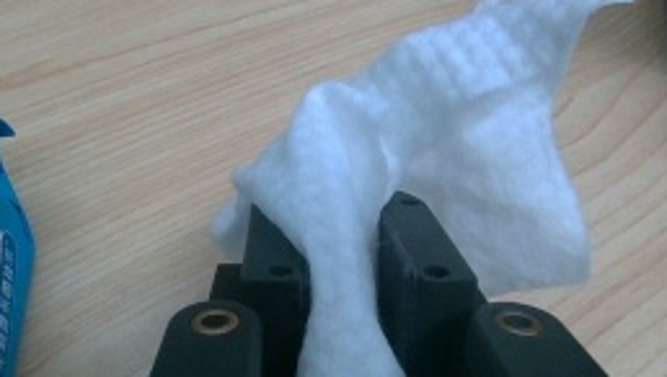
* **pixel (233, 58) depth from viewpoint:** 17.9 centimetres
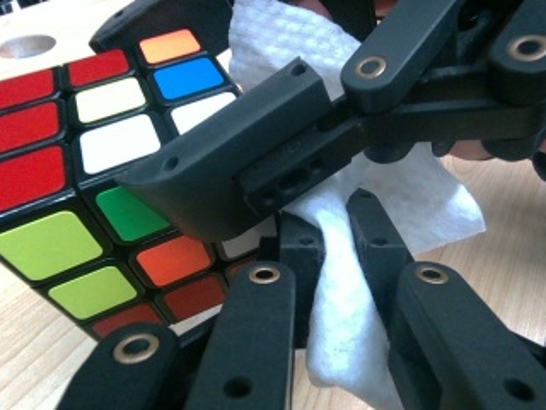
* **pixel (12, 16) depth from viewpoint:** 40.0 centimetres
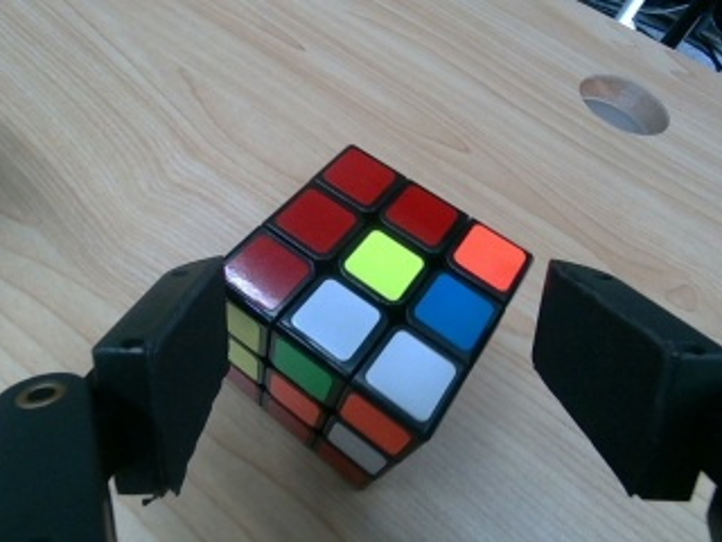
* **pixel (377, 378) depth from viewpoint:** 8.1 centimetres
